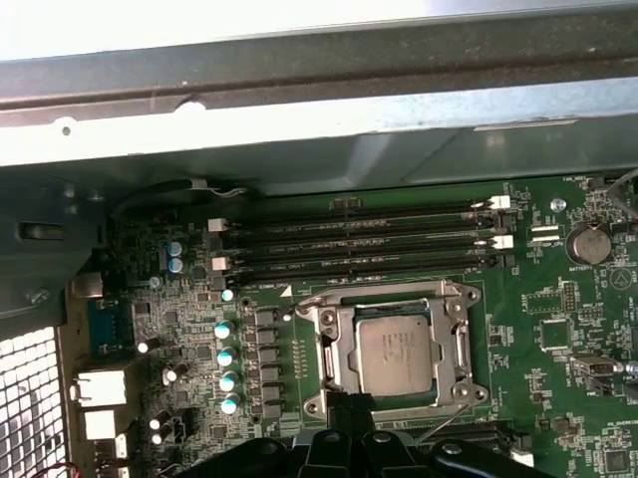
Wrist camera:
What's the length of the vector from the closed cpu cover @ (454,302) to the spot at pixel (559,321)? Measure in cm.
About 6.4 cm
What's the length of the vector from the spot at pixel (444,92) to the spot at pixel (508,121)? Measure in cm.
About 1.3 cm
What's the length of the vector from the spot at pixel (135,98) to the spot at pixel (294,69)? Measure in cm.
About 2.9 cm
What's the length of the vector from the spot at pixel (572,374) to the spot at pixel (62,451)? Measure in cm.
About 26.7 cm
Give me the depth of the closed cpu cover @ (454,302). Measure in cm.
About 21.2 cm
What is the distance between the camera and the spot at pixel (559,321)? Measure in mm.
About 219 mm
